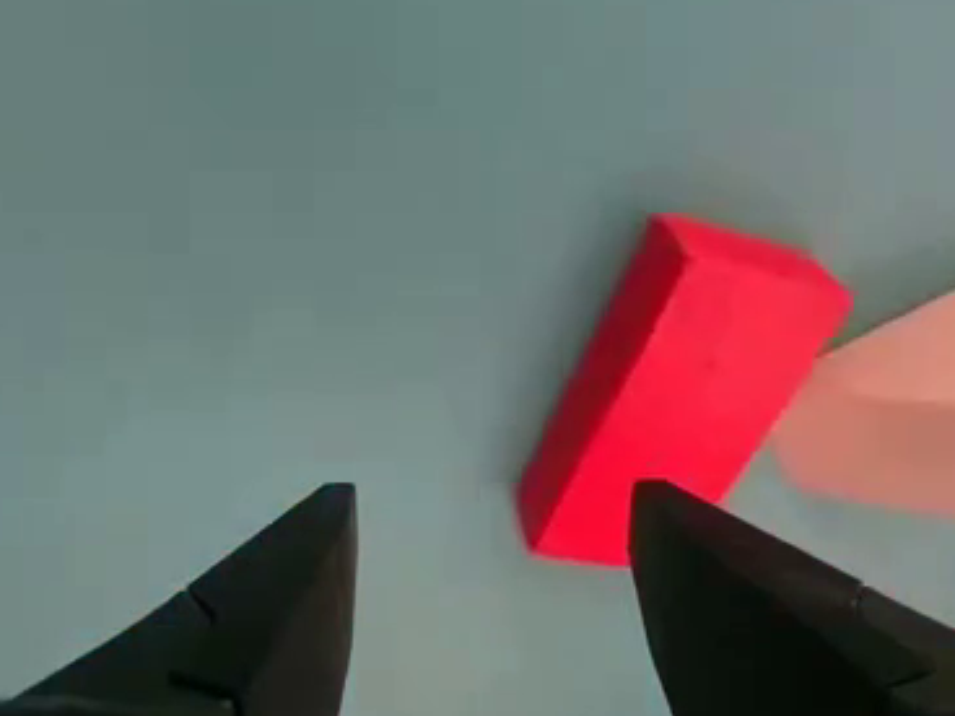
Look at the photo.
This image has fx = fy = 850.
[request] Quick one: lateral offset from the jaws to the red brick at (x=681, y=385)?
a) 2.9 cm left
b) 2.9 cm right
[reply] b) 2.9 cm right
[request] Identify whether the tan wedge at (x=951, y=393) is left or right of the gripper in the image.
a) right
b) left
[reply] a) right
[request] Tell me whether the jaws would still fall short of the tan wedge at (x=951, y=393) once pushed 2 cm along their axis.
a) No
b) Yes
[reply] b) Yes
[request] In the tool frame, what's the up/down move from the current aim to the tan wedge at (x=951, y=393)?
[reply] 0.3 cm up
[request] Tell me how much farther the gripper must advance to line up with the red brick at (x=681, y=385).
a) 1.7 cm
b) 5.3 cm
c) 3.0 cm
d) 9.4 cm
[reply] c) 3.0 cm
